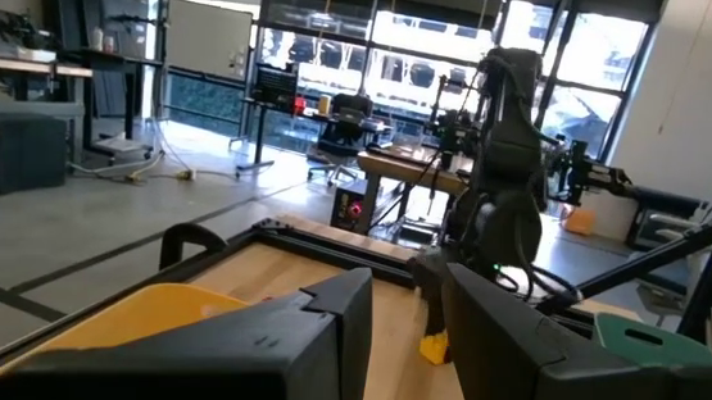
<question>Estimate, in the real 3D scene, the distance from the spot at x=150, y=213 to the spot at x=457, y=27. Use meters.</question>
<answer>3.36</answer>
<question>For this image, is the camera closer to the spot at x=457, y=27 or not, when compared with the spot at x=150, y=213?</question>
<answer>No</answer>
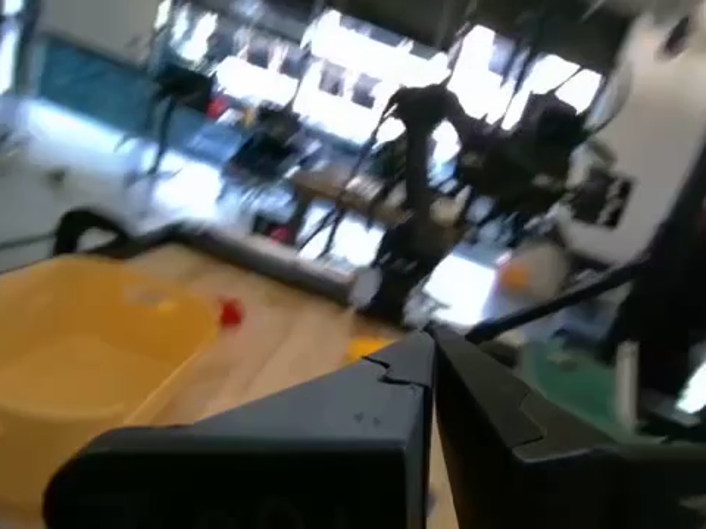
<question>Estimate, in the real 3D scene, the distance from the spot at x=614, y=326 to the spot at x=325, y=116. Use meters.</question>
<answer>3.82</answer>
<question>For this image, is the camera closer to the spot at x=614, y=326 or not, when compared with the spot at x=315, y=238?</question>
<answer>Yes</answer>
